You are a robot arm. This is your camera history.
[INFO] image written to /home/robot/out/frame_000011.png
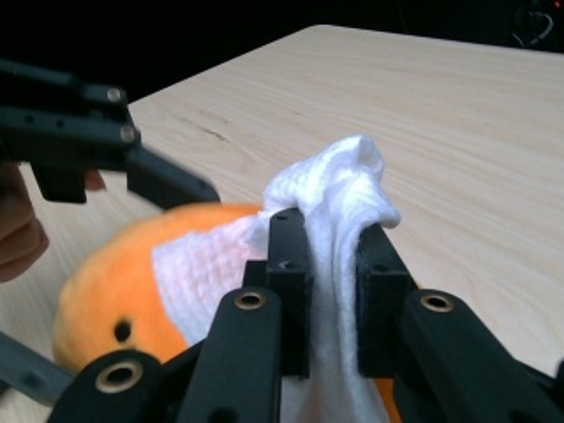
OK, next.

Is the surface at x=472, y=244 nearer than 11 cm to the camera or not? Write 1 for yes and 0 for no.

0

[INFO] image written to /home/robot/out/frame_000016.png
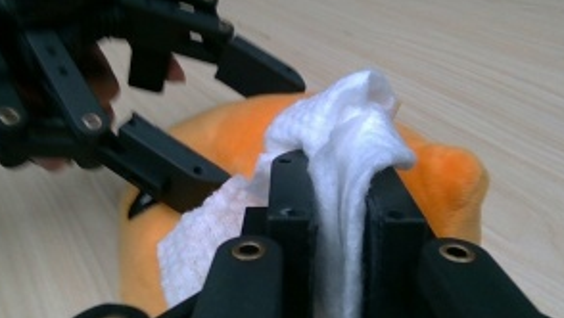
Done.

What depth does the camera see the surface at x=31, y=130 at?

12.8 cm

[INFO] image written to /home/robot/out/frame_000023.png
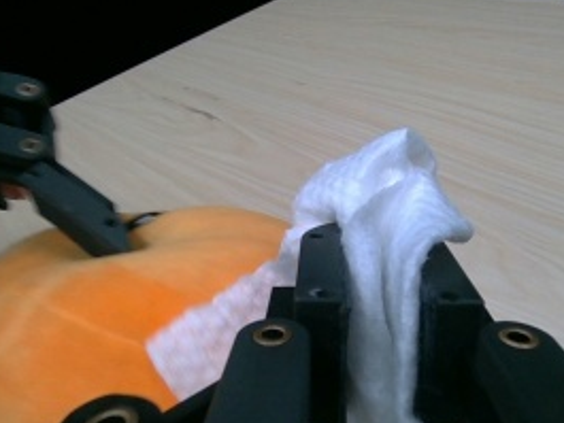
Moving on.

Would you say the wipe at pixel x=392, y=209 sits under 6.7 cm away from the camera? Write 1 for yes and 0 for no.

0

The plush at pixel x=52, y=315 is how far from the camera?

10.0 cm

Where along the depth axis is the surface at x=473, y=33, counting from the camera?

42.6 cm

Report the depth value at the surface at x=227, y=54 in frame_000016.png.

18.9 cm

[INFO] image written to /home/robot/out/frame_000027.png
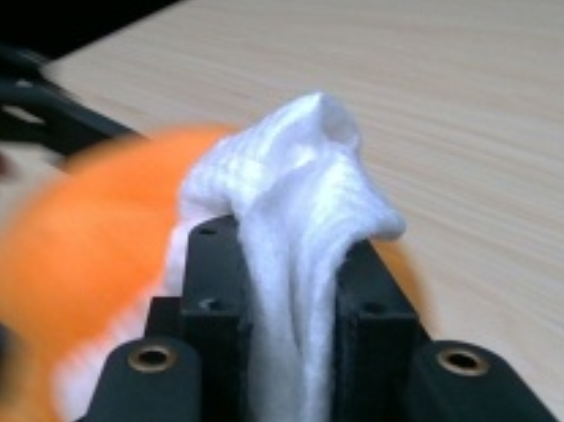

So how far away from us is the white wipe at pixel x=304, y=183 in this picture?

9.3 cm

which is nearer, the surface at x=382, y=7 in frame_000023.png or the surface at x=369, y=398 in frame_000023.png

The surface at x=369, y=398 in frame_000023.png

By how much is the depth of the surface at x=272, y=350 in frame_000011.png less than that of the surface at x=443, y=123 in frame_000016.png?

22.5 cm

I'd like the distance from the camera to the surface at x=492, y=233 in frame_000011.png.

24.0 cm

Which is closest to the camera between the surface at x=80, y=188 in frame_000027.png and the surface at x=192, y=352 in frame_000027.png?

The surface at x=192, y=352 in frame_000027.png

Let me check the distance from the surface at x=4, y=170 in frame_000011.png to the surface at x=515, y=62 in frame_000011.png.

48.3 cm

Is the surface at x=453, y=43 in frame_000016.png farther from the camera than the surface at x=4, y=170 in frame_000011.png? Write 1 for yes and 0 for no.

1

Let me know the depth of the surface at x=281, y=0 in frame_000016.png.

48.7 cm

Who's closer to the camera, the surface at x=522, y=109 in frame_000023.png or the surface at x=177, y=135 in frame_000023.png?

The surface at x=522, y=109 in frame_000023.png

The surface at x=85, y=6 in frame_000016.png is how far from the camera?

16.7 cm

